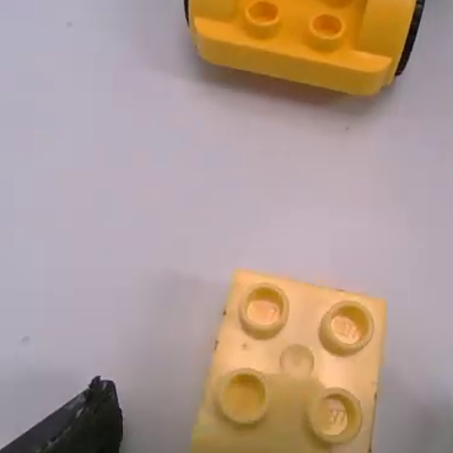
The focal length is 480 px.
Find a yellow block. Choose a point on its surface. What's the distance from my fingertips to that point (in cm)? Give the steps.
Where the fingertips would meet: at (283, 407), depth ~ 9.5 cm
Yellow block: at (285, 419), depth ~ 8.5 cm
Forward = object depth - fingertip depth = 8.5 - 9.5 = -1.0 cm
Right of the fingertips ~ 0.0 cm
Down from the fingertips ~ -0.1 cm
Total distance = sqrt(forward**2 + right**2 + down**2) = sqrt((-1.0)**2 + 0.0**2 + (-0.1)**2) = 1.0 cm
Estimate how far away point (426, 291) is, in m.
0.12
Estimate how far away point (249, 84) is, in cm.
13.9
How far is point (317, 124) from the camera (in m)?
0.14
